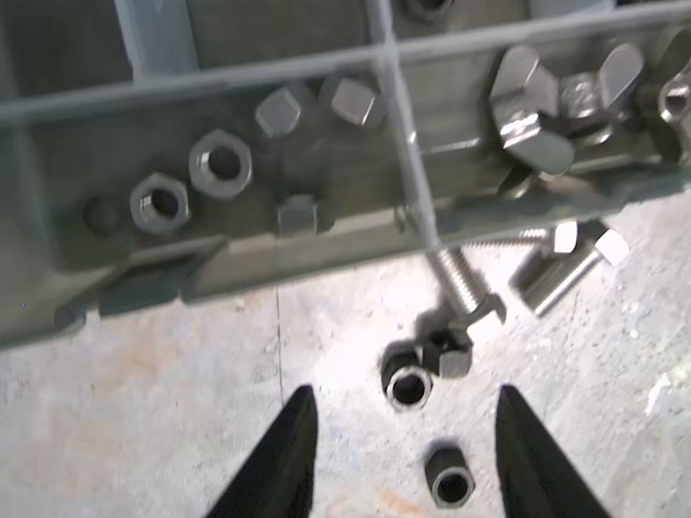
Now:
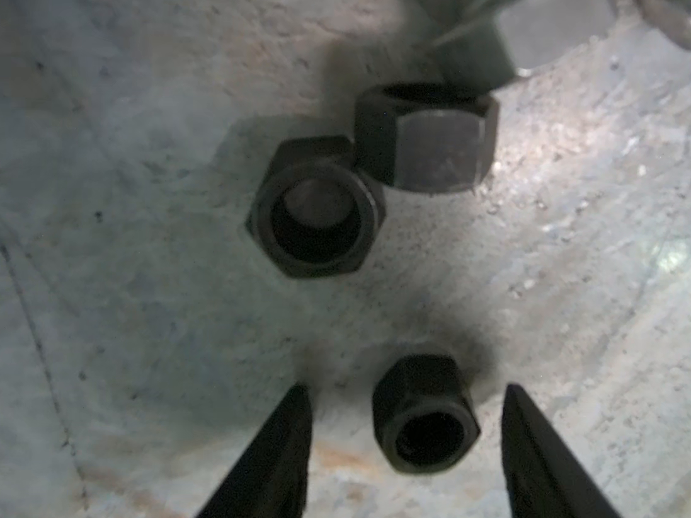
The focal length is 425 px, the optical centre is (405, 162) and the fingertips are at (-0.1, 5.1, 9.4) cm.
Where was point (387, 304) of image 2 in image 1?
[431, 423]
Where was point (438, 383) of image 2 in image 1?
[455, 462]
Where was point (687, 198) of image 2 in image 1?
[557, 367]
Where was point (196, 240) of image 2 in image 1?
[355, 396]
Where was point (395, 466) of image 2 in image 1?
[437, 504]
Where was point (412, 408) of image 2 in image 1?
[444, 470]
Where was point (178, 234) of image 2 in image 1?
[348, 394]
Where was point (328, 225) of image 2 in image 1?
[409, 388]
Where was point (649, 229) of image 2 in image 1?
[543, 382]
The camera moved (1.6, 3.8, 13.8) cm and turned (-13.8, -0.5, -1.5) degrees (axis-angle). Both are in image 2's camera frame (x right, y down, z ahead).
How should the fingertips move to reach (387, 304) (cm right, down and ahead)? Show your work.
Match in image 1: (431, 423)
Lens distortion: small, but non-square pixels can throw off triangulation
Depth ~ 9.0 cm
Right of the camera ~ -0.4 cm
Down from the camera ~ 2.8 cm
Offset = (right, down, depth) - fingertips = (-0.4, 2.8, 9.0) - (-0.1, 5.1, 9.4) = (-0.3, -2.3, -0.4) cm
Would closing now pinch that exact spot? no
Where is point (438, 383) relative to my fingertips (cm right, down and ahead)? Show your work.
Match in image 1: (455, 462)
Lens distortion: small, but non-square pixels can throw off triangulation
Depth ~ 8.8 cm
Right of the camera ~ 0.7 cm
Down from the camera ~ 4.3 cm
Offset = (right, down, depth) - fingertips = (0.7, 4.3, 8.8) - (-0.1, 5.1, 9.4) = (0.8, -0.8, -0.6) cm
Would closing now pinch that exact spot? yes
